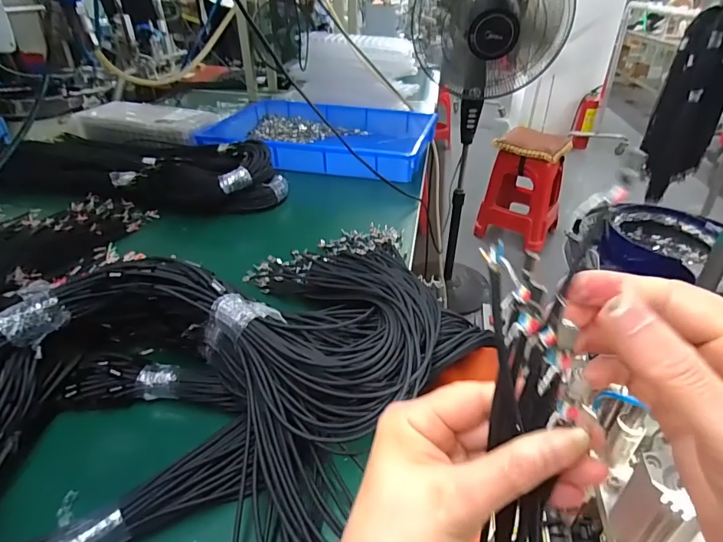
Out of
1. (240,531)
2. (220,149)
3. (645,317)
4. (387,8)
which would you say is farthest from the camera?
(387,8)

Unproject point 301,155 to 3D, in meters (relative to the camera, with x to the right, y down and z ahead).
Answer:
(-0.144, -0.282, 1.064)

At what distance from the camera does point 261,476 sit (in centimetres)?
37.2

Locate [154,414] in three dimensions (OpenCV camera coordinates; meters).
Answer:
(-0.240, 0.168, 0.521)

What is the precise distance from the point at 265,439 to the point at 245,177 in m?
0.597

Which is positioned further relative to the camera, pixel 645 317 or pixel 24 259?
pixel 24 259

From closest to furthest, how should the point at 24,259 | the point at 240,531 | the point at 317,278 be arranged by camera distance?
the point at 240,531
the point at 317,278
the point at 24,259

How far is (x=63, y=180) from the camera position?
107.9 centimetres

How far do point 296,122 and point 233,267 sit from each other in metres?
0.667

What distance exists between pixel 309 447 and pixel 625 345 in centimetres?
30.2

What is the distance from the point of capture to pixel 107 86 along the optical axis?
189.2cm

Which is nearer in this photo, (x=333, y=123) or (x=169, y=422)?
(x=169, y=422)

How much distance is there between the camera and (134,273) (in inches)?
18.76

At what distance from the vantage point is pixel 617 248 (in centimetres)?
69.1

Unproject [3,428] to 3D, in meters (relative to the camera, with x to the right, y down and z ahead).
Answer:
(-0.323, 0.142, 0.413)

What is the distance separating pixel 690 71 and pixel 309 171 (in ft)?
6.869

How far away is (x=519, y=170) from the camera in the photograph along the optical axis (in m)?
2.179

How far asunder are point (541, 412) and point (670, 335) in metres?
0.066

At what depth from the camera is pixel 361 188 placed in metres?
1.134

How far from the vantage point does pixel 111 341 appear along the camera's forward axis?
597 mm

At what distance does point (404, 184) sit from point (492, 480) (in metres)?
0.891

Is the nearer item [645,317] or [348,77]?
[645,317]

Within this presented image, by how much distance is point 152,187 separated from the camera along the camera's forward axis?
904 millimetres
